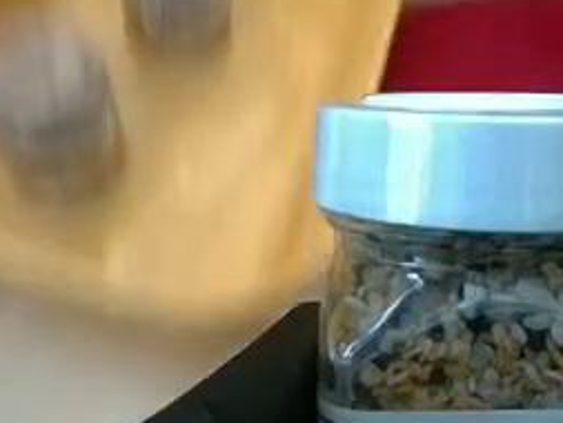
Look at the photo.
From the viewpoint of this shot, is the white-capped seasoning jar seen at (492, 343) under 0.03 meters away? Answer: Nope.
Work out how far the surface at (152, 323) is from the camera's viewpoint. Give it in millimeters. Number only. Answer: 262
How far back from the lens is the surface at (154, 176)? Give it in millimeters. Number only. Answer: 279
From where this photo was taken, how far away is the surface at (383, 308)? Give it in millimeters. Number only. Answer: 76
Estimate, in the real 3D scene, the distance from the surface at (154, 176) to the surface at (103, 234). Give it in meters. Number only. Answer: 0.029
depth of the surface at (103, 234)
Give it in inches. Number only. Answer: 10.6
